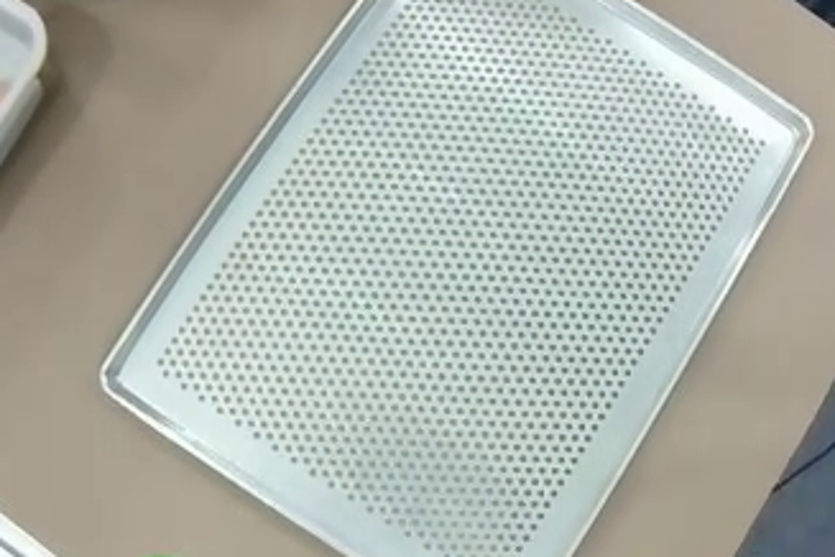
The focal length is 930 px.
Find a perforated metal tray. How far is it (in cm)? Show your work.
Location: (425, 325)
Endpoints: (298, 522), (629, 0)
Size in the image = sqrt((629 - 298)^2 + (522 - 0)^2) = 618 px
Actual size: about 40.9 cm
Distance = focal length * actual size / size in the image = 930 * 40.9 / 618 = 61.5 cm
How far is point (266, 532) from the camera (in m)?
0.558
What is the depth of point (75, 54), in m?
0.586
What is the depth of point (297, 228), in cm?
58.1
